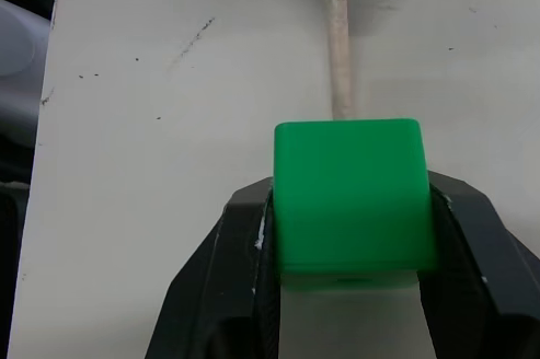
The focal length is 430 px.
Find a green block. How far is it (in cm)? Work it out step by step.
Location: (352, 199)
Edges: (274, 201), (428, 193)
Size in the image = √((428 − 274)² + (201 − 193)²) = 154 px
Actual size ≈ 2.7 cm
Depth = focal length × actual size ÷ size in the image = 430 × 2.7 ÷ 154 = 7.5 cm
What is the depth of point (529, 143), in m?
0.107
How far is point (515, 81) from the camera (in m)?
0.114
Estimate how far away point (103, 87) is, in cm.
11.9
